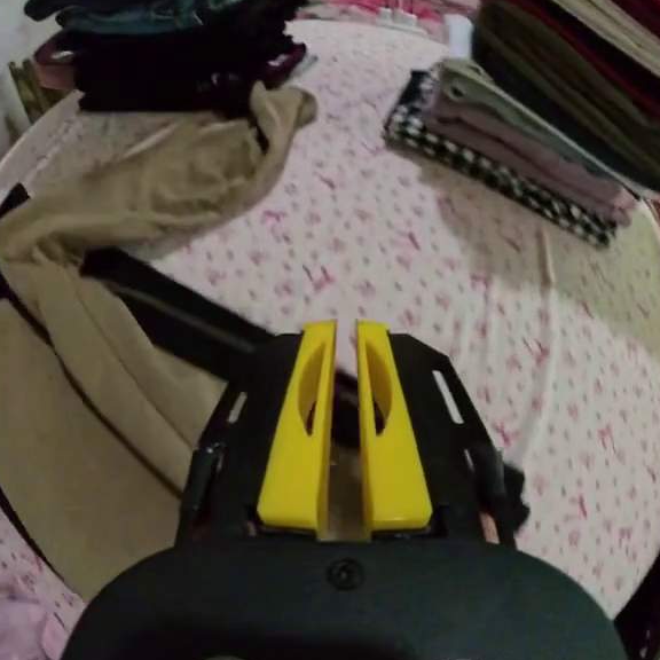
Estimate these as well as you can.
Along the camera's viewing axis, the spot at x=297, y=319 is 33 cm out.
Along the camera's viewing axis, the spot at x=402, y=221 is 39 cm out.
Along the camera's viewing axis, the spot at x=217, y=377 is 28 cm out.
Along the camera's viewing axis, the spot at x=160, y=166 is 39 cm out.
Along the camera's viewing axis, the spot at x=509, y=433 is 29 cm out.
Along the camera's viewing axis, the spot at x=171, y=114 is 47 cm out.
